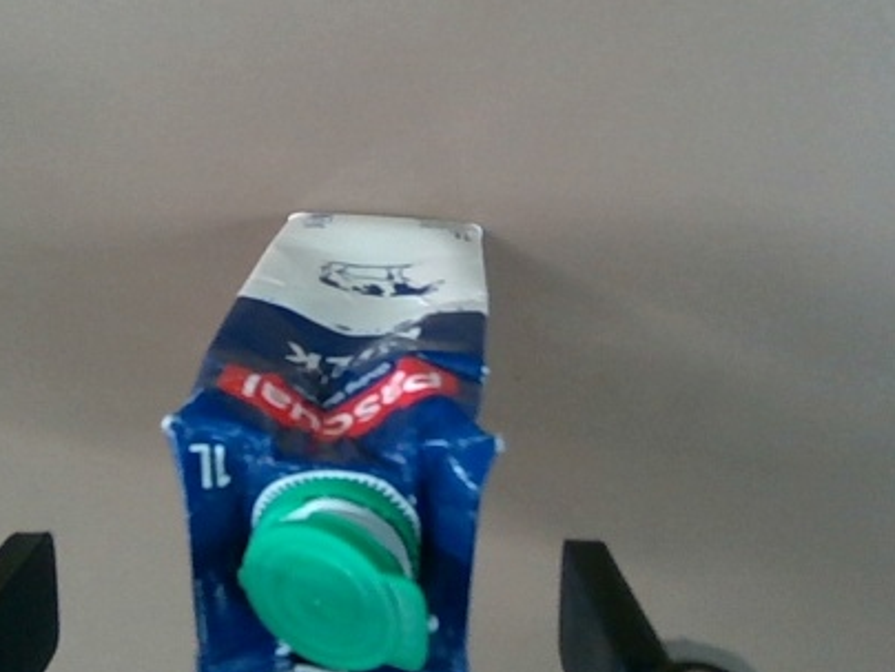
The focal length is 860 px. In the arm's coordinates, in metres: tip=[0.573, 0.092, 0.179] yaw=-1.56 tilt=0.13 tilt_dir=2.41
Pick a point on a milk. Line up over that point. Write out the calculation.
Milk: at (335, 446)
Spot straight below the gripper: (316, 559)
Error right in the image ~ 0.003 m
Error up in the image ~ 0.022 m
Image right, in the arm's axes = (cos(yaw), sin(yaw)) = (cos(-1.56), sin(-1.56)) = (0.011, -1.000)
Image up, in the arm's axes = (-sin(yaw), cos(yaw)) = (1.000, 0.011)
Move = error right * image right + error up * image up = 0.003 * (0.011, -1.000) + 0.022 * (1.000, 0.011) = (0.022, -0.003) m
Target = tip + move = (0.573, 0.092) + (0.022, -0.003) = (0.595, 0.089) m
Length of the move = sqrt(0.022**2 + (-0.003)**2) = 0.022 m
Lined up before moving (within 0.02 m)? 0.022 >= 0.02, so no
